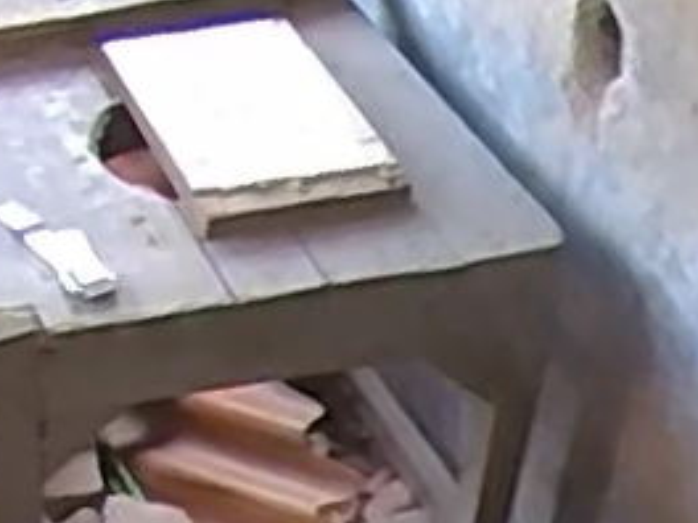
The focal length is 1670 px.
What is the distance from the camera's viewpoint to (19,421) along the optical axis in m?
1.07

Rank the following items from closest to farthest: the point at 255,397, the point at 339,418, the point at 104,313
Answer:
1. the point at 104,313
2. the point at 255,397
3. the point at 339,418

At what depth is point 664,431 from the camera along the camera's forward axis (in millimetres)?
1200

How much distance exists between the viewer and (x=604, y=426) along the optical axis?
1264 mm

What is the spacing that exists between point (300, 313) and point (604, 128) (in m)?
0.27

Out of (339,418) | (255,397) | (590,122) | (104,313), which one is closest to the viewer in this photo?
(104,313)

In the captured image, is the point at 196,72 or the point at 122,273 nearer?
the point at 122,273

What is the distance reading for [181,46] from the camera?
49.23 inches

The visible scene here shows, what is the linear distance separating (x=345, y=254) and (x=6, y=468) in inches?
10.52

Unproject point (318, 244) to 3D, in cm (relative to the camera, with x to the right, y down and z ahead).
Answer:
(-2.0, -1.1, 110.4)

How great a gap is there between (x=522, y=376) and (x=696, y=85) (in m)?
0.27

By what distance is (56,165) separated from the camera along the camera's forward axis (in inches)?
45.19

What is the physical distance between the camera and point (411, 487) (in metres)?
1.48

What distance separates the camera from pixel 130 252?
108.8 cm

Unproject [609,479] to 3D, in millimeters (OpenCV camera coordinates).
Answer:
(198, 166, 1282)

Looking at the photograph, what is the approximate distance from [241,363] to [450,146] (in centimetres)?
26.7

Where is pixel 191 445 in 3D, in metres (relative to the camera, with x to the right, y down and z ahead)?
(-0.142, 0.166, 1.499)

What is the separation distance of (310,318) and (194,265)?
0.08 m

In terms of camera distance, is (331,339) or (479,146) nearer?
(331,339)

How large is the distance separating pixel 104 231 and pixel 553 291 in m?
0.31

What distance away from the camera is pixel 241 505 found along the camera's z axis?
4.845 feet

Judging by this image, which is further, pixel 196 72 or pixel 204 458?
pixel 204 458

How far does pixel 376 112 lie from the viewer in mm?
1209
